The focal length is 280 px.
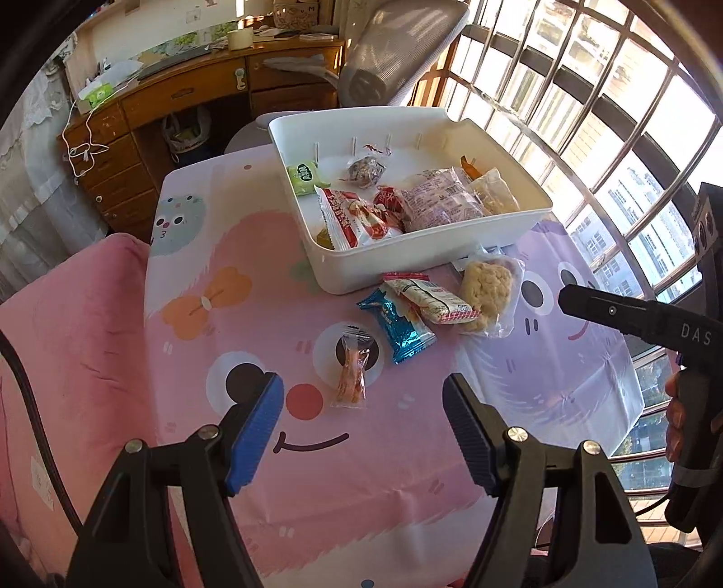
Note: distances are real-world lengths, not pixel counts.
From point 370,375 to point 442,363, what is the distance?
0.238 feet

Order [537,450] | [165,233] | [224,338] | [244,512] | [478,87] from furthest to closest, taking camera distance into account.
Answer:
[478,87], [165,233], [224,338], [244,512], [537,450]

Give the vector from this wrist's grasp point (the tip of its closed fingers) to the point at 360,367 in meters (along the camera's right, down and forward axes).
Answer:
(0.001, 0.018, 0.105)

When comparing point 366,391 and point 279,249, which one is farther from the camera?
point 279,249

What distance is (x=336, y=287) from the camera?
0.263 metres

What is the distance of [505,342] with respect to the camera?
0.281 metres

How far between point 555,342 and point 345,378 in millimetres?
266

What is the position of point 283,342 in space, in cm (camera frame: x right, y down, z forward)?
(-7.3, 3.5, 25.8)

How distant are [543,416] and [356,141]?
0.444 metres

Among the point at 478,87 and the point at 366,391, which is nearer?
the point at 366,391

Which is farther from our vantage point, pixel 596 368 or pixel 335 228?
pixel 596 368

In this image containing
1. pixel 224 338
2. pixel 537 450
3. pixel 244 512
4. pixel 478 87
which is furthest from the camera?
pixel 478 87

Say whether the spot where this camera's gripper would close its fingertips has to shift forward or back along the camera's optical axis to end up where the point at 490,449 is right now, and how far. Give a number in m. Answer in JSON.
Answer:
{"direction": "back", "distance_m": 0.062}

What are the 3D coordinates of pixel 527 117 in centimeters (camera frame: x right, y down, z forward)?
(38.9, -43.6, 44.8)

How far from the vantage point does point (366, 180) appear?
1.112 ft

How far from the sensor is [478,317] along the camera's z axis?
0.848 feet

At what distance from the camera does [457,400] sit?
0.097 meters

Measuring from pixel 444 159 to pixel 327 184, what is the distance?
22.3 cm

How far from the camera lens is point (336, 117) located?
0.319m

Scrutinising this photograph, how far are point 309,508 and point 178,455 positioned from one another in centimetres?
18.3

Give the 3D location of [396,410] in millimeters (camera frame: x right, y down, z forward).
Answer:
(33, 95, 241)

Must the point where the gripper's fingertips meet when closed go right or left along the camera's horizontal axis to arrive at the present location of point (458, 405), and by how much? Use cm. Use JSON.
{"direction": "right", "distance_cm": 3.7}

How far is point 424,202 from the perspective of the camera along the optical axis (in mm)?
259

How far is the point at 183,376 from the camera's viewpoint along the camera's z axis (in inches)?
9.05

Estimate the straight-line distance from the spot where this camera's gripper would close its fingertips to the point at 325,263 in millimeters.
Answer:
118

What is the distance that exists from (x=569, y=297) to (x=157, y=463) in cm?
20.6

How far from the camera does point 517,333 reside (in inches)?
11.32
